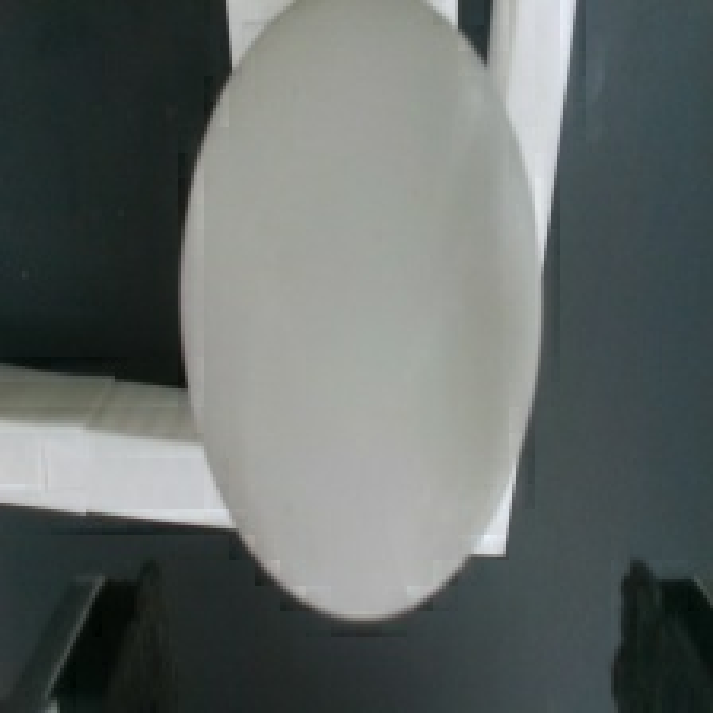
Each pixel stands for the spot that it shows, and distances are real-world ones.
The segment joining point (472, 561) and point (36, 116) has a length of 22 centimeters.
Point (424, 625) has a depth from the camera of 25 centimeters.
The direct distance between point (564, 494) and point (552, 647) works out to 5 centimeters.
